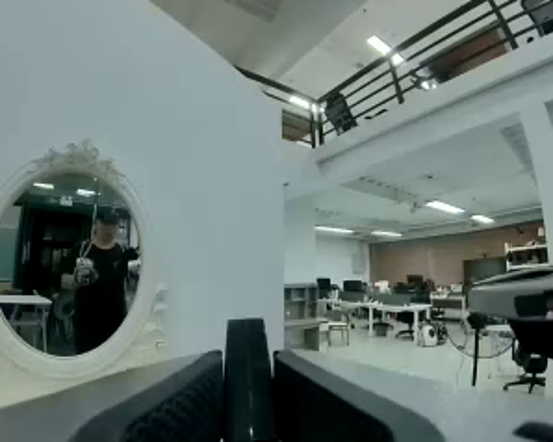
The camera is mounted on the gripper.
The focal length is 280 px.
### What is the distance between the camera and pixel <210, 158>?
106.6 cm

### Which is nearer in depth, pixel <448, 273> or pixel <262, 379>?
pixel <262, 379>

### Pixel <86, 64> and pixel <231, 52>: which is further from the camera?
pixel <231, 52>

